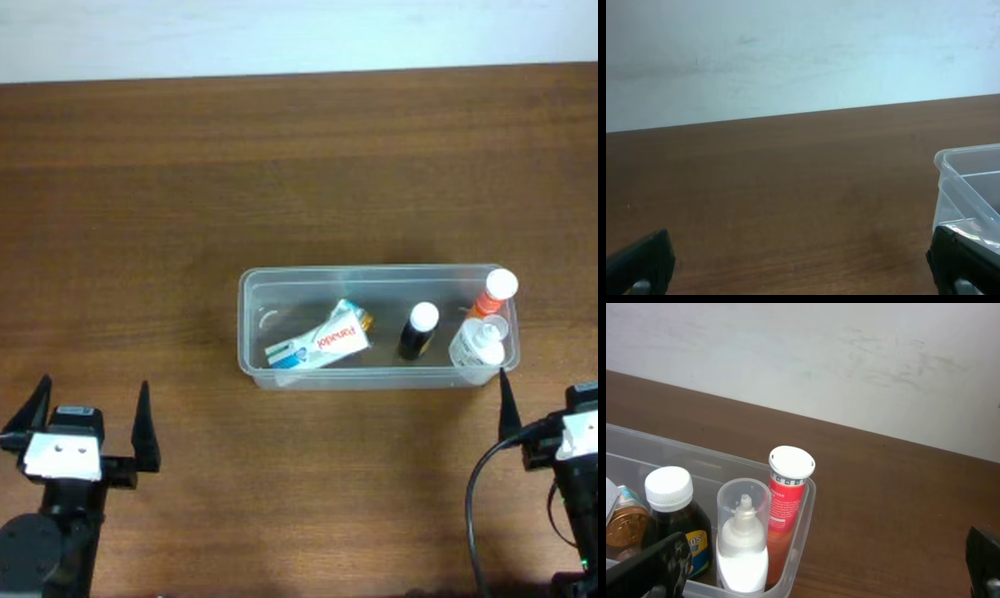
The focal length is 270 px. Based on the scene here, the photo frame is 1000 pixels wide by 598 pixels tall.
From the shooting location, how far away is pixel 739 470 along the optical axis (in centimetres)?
25.9

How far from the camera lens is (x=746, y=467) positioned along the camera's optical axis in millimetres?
256

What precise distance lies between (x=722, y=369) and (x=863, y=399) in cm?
32.8

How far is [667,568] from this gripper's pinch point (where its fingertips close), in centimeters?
4.7

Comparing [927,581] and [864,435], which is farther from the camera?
[864,435]

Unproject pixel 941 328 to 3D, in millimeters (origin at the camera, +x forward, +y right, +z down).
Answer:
(499, 270, -237)

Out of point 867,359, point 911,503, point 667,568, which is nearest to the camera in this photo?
point 667,568

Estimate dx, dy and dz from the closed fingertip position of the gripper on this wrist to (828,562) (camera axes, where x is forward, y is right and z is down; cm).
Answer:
(20.0, 2.3, 9.0)

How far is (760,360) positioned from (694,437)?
232 millimetres

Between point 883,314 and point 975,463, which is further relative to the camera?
point 975,463

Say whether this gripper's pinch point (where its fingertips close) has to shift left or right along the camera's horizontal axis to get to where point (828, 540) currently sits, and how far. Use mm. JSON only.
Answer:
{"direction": "right", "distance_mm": 25}

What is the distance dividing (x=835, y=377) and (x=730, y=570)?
0.493 meters

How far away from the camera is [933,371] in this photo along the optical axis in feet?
1.767

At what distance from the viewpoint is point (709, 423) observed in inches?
20.61

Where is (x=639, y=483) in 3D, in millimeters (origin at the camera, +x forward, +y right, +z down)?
(291, -174, 35)

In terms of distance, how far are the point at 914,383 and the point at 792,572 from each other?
51.0 centimetres

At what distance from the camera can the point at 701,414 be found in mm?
552

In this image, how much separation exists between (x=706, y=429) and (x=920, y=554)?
1.330 feet

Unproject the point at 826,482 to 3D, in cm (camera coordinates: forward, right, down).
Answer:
(42.3, 3.8, 5.1)

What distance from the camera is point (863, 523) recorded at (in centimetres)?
35.7

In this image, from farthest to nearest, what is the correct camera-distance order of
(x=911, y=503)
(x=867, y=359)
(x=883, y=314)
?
(x=867, y=359) > (x=883, y=314) > (x=911, y=503)

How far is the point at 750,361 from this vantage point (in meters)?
0.596

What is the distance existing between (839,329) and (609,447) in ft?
1.459

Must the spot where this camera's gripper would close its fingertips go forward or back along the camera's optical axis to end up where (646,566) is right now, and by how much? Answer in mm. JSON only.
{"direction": "back", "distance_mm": 22}

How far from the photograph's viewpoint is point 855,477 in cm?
44.8

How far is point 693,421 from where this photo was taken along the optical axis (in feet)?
1.703

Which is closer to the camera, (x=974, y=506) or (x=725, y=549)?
(x=725, y=549)
